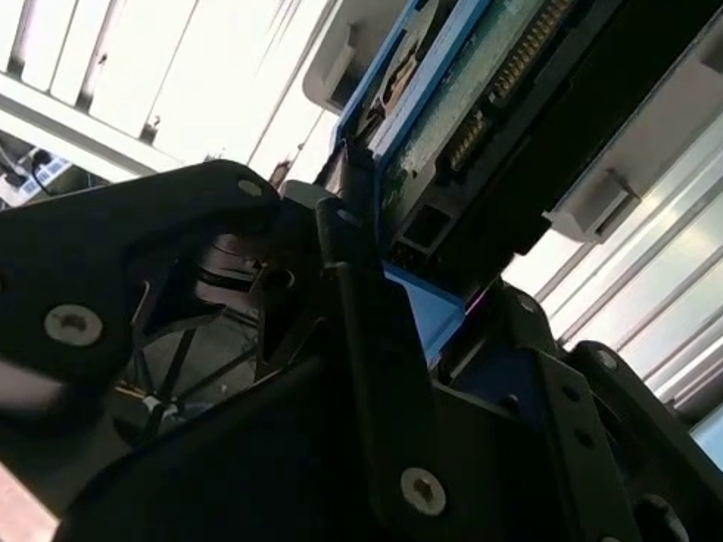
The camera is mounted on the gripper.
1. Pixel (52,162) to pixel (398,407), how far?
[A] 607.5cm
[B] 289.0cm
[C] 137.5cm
C
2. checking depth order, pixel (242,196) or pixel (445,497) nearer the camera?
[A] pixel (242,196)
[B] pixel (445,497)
B
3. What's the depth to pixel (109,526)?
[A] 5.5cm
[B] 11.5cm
A
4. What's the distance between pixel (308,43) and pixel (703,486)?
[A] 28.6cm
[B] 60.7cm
A
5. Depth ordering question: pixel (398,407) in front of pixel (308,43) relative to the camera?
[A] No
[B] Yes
B
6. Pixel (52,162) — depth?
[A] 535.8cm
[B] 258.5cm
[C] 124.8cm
C
